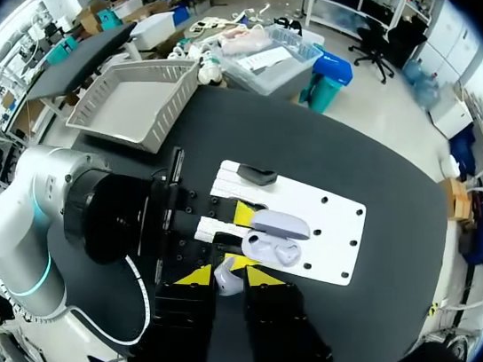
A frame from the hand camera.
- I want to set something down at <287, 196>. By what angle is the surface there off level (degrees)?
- Approximately 0°
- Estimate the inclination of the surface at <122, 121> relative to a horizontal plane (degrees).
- Approximately 0°
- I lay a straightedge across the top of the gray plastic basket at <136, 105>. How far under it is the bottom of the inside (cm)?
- Approximately 7.7 cm
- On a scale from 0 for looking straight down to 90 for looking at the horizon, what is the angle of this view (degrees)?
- Approximately 19°
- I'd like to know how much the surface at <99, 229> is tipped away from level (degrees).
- Approximately 86°
